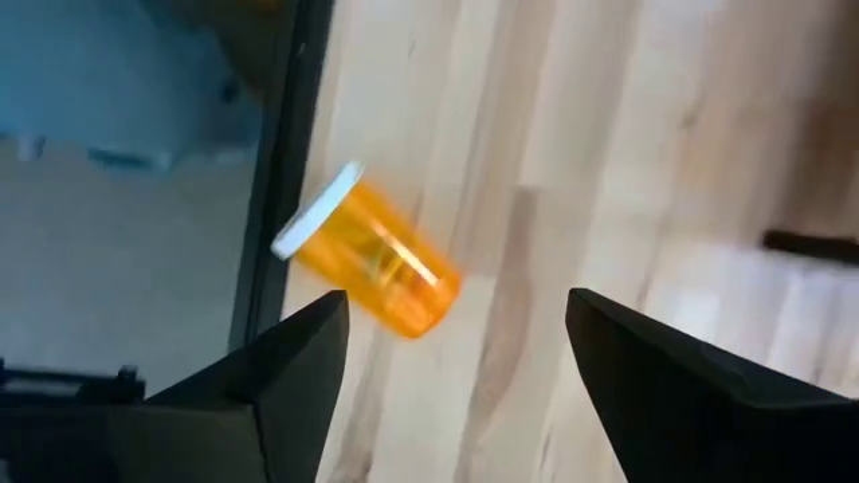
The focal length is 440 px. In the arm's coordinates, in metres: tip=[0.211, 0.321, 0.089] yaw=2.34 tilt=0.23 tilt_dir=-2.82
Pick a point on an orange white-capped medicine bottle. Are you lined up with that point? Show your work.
Orange white-capped medicine bottle: pixel (346, 235)
Where the gripper would land: (435, 260)
Offset right in the picture ≈ -0.033 m
Offset up in the picture ≈ 0.011 m
Picture right, in the arm's axes = (cos(yaw), sin(yaw)) = (cos(2.34), sin(2.34)) = (-0.696, 0.718)
Picture up, in the arm's axes = (-sin(yaw), cos(yaw)) = (-0.718, -0.696)
Move = offset right × picture right + offset up × picture up = -0.033 × (-0.696, 0.718) + 0.011 × (-0.718, -0.696) = (0.015, -0.031) m
Target = tip + move = (0.211, 0.321) + (0.015, -0.031) = (0.226, 0.290) m
Length of the move = √(0.015² + (-0.031)²) = 0.034 m
Lined up (within 0.02 m)? 0.034 ≥ 0.02, so no
